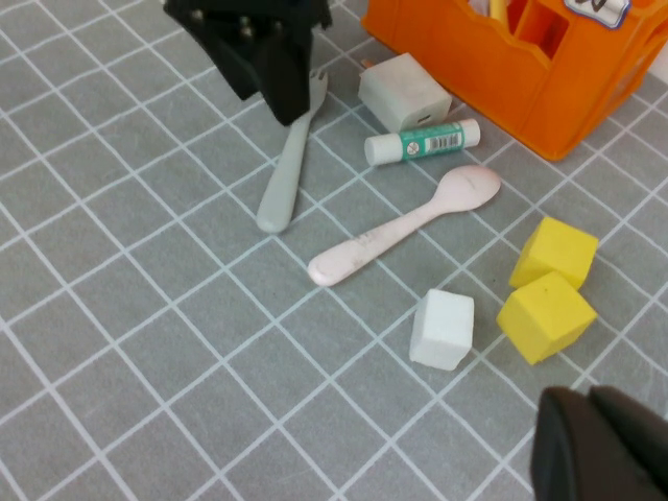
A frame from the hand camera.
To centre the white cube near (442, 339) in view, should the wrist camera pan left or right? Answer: right
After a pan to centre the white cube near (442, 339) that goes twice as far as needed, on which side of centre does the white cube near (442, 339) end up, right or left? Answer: left
